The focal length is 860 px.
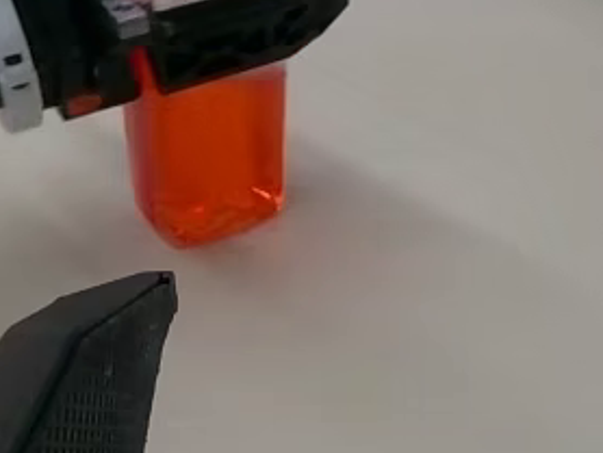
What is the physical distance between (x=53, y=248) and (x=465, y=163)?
18.2 centimetres

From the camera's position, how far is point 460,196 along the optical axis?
36.7 cm

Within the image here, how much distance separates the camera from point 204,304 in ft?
1.028

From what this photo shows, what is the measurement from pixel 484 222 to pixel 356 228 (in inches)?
2.11

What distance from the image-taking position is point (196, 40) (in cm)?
28.2

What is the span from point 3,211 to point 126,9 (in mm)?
130

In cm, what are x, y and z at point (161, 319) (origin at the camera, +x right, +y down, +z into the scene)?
(-1.6, 1.1, 10.0)

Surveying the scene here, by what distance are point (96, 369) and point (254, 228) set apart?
0.272 m

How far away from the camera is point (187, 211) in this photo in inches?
13.31

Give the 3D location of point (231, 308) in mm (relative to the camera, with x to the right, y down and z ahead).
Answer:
(-25, 30, 312)

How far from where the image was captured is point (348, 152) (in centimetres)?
39.7

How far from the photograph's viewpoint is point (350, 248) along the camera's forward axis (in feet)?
1.115

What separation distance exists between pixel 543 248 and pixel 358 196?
81 millimetres

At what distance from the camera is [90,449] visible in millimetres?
77

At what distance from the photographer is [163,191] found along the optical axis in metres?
0.332

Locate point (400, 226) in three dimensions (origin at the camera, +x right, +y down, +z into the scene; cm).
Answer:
(4.1, 0.0, 35.0)

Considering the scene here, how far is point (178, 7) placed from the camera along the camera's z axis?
278 millimetres

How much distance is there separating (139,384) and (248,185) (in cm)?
25.7
